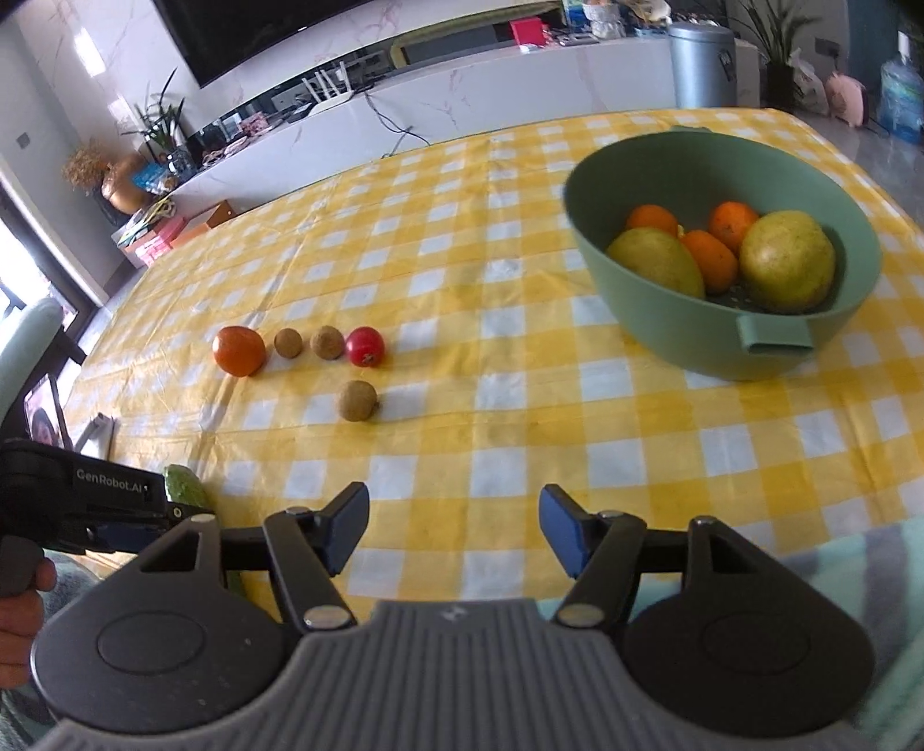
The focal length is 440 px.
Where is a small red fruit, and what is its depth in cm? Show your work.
Position in the image: (364, 345)
Opposite edges: (365, 326), (365, 366)
Apparent size = 366 - 326 = 40 px
Actual size ≈ 2.8 cm
Depth = focal length × actual size / apparent size = 440 × 2.8 / 40 = 30.8 cm
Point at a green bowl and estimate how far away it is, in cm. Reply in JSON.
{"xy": [685, 170], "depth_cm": 26.1}
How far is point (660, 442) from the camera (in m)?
0.21
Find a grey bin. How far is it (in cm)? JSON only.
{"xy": [704, 58], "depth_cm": 94.3}
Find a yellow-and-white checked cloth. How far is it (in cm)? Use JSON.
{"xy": [511, 384], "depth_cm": 26.1}
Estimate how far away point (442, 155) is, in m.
0.51
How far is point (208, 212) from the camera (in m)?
1.78
